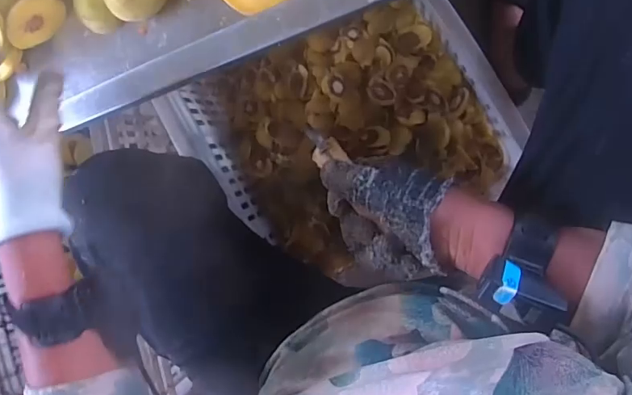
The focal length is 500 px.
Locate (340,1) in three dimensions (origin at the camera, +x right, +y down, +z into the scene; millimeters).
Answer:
(22, -135, 331)

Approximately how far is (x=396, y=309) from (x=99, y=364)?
0.746 feet

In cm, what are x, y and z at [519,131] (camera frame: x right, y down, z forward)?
(21.6, -5.7, 48.4)

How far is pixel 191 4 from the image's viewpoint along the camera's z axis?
406mm

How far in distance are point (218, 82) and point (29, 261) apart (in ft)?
1.464

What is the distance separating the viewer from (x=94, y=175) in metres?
0.409

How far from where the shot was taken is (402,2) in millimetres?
586

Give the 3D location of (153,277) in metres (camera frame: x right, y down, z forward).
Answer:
(-0.141, 0.074, 0.424)

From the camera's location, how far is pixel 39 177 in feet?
0.949

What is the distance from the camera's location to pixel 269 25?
13.49 inches

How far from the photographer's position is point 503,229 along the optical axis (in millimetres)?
342

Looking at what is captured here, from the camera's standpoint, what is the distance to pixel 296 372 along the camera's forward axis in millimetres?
394

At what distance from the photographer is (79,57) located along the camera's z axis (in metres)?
0.439

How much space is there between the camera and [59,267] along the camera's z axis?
308mm
